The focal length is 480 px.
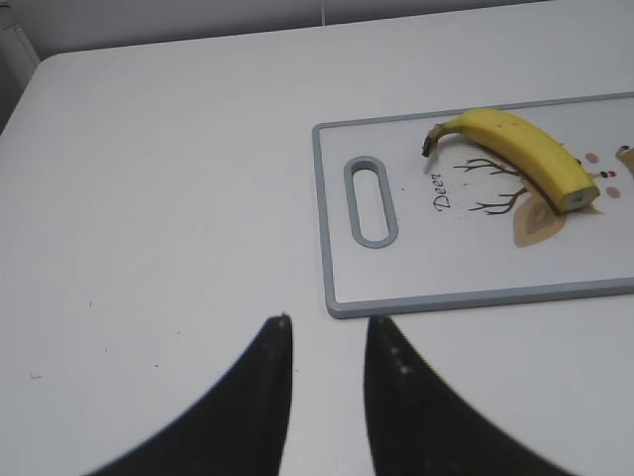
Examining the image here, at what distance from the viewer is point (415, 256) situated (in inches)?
15.71

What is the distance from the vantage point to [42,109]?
1.903 ft

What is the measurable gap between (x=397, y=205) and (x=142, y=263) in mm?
229

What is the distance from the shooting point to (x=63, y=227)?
1.498ft

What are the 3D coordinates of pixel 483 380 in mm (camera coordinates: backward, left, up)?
(-337, -113, -108)

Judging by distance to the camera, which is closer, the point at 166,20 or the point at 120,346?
the point at 120,346

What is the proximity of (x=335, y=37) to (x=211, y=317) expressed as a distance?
416 mm

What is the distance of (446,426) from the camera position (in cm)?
7.3

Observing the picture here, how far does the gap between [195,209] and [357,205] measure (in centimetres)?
15.2

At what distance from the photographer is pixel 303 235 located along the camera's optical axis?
42.8cm

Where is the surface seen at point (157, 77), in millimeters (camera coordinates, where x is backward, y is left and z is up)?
(-604, 201, 180)

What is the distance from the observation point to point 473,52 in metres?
0.587

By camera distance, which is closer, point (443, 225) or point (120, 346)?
point (120, 346)

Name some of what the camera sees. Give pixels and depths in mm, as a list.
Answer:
- board (396,269): 393 mm

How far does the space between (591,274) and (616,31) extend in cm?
37.4

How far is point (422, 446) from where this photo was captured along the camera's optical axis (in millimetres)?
68

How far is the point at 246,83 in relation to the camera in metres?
0.583

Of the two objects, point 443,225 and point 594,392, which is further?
point 443,225
